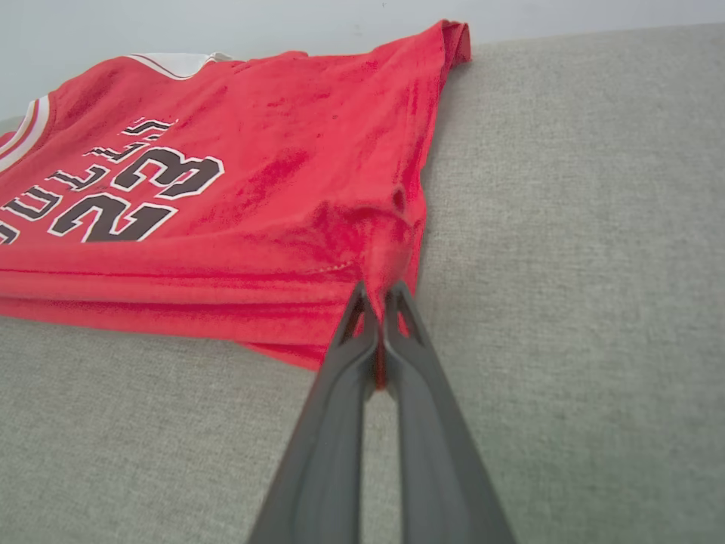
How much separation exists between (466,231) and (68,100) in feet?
1.23

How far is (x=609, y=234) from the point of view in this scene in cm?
14.7

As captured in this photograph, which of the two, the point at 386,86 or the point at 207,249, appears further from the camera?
the point at 386,86

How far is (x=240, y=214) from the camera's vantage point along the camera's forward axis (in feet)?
0.63

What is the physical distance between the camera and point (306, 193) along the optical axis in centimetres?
18.2

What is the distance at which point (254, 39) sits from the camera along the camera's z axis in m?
0.49

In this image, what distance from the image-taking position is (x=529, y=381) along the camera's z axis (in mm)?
126

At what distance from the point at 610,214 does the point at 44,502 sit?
10.42 inches

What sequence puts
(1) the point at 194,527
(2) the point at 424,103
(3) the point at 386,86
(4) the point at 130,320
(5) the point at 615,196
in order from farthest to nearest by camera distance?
(3) the point at 386,86, (2) the point at 424,103, (4) the point at 130,320, (5) the point at 615,196, (1) the point at 194,527

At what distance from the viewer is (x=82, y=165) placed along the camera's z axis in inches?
10.89

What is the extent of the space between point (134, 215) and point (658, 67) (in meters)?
0.31

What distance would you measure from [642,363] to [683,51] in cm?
21.0

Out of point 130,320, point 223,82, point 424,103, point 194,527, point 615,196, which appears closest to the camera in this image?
point 194,527

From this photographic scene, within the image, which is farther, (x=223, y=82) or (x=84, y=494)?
(x=223, y=82)

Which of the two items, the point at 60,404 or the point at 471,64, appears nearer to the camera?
the point at 60,404

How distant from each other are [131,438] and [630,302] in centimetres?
20.3

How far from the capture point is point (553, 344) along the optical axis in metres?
0.13

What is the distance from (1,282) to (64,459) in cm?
10.2

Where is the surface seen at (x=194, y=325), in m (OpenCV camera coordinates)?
(-0.074, 0.023, 0.165)

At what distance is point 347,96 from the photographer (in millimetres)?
239

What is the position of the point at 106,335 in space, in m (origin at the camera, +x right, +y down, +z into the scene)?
(-0.127, 0.031, 0.185)

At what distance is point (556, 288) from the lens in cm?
14.0

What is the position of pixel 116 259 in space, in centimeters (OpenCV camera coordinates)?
(-11.2, -0.6, 17.0)
